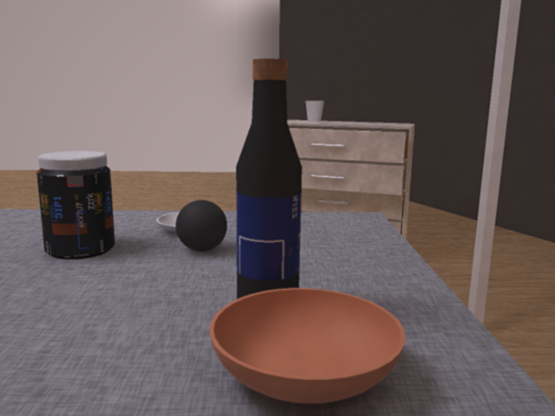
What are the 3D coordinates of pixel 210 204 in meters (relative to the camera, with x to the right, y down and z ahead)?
(-0.085, -0.004, 0.629)

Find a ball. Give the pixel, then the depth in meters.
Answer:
(201, 225), 0.612 meters

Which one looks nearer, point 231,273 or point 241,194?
point 241,194

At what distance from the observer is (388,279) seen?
0.559 meters

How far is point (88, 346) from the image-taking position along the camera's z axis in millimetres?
405

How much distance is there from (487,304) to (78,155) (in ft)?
5.922

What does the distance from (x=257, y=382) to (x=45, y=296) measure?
0.295 metres

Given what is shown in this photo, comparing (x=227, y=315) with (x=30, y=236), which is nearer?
(x=227, y=315)

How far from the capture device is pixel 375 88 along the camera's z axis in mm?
4094

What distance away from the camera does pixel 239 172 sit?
1.431ft

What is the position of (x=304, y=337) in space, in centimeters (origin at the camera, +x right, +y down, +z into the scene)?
(2.3, 10.7, 41.1)

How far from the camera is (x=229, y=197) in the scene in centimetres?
390.7

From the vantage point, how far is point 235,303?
0.399 m

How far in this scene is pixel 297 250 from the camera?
1.489 feet

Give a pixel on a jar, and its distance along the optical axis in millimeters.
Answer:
(75, 204), 590 millimeters

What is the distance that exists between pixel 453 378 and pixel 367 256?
0.275 m

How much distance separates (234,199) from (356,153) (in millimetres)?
1919

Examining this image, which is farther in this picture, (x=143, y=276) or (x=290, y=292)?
(x=143, y=276)

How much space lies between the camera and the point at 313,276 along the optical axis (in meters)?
0.563
